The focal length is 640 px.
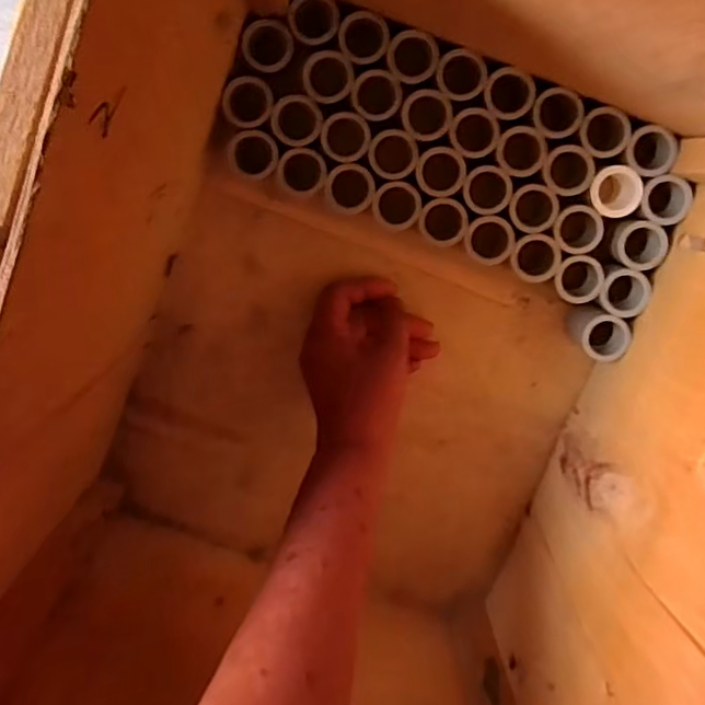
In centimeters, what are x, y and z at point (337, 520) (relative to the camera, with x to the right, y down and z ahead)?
(-0.8, 8.3, 34.5)

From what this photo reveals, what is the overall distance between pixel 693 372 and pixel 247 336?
0.940 ft

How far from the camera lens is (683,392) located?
14.03 inches

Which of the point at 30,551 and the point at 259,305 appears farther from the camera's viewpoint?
the point at 259,305

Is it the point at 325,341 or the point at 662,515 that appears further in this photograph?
the point at 325,341

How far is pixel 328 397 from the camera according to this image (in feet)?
1.305

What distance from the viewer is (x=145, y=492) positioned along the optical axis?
1.639 ft

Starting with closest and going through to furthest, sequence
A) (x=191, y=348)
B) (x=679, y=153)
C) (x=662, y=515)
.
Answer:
1. (x=662, y=515)
2. (x=679, y=153)
3. (x=191, y=348)

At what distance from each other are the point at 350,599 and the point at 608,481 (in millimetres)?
186

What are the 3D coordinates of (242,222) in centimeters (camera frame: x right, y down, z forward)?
(-7.7, -9.2, 44.0)

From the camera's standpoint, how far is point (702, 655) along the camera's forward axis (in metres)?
0.300

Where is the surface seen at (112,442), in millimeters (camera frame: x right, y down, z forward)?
(-173, 62, 477)

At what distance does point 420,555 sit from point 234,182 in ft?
1.018

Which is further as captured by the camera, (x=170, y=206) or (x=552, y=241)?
(x=552, y=241)

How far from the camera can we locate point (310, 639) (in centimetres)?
30.8

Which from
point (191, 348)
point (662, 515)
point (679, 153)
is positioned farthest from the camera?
point (191, 348)

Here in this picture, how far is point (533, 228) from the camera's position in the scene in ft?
1.345

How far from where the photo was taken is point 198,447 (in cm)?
48.7

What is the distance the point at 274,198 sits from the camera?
43.4 centimetres

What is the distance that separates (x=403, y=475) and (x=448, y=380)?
80mm

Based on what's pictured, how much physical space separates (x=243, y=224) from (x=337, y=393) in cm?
14.1

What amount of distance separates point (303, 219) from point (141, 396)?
0.578ft

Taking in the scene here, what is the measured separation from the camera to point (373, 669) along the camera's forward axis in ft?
1.511
